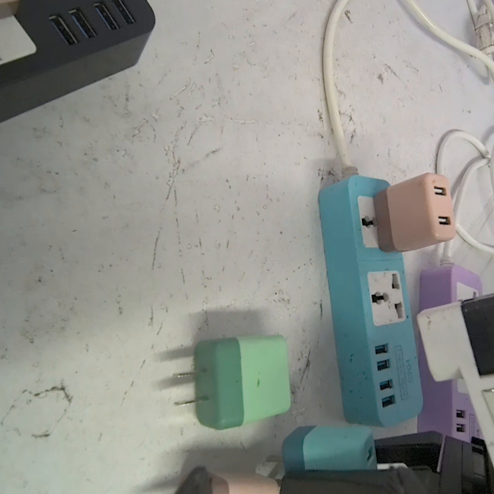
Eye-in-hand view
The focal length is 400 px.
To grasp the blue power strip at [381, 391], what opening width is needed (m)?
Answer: Around 0.056 metres
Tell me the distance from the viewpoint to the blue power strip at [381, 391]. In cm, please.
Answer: Around 26.4 centimetres
